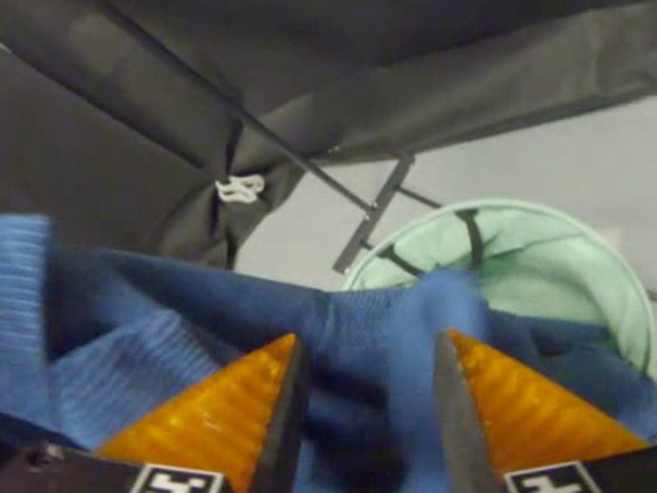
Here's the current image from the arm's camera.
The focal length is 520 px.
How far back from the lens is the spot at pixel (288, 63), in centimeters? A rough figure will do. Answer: 86 centimeters
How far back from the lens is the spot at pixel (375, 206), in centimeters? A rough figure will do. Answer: 116 centimeters
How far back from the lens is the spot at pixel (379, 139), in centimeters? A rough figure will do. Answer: 107 centimeters
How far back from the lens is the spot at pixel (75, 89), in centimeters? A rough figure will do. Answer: 89 centimeters
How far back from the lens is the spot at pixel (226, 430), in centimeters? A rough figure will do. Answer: 11 centimeters
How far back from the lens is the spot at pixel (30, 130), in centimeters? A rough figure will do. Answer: 81 centimeters
